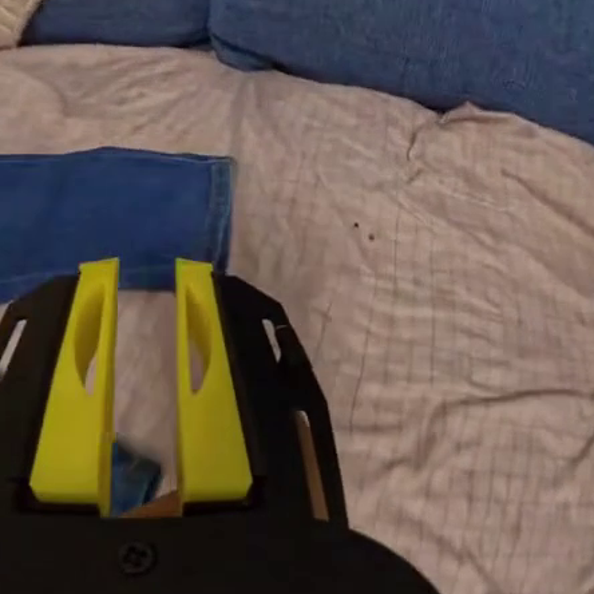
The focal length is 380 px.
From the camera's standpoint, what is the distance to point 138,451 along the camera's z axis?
292mm

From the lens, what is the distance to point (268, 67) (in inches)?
24.05

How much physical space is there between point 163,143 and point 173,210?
0.485ft

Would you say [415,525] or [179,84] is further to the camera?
[179,84]

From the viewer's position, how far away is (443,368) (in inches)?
15.27

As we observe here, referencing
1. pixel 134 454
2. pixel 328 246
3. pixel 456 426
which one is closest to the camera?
pixel 134 454

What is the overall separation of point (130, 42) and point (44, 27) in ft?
0.674

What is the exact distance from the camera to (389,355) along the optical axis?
0.386 m

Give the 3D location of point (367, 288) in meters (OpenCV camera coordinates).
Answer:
(0.077, -0.009, 0.418)

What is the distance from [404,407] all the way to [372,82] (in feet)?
1.614

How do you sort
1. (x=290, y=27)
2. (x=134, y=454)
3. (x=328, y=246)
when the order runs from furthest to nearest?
(x=290, y=27), (x=328, y=246), (x=134, y=454)

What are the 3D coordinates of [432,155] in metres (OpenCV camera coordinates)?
(0.212, -0.200, 0.540)

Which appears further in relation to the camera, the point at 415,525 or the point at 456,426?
the point at 456,426

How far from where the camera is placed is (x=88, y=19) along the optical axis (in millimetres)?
540

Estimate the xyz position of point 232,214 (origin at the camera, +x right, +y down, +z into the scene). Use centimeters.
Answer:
(-7.4, -9.7, 43.4)

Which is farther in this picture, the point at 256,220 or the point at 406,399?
the point at 256,220

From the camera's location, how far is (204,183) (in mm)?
432

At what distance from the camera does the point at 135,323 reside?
1.140 feet

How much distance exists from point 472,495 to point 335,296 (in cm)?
24.5

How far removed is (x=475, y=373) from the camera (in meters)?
0.391

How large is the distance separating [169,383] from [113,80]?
56.2 centimetres

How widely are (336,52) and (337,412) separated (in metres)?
0.514

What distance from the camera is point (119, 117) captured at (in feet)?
1.649
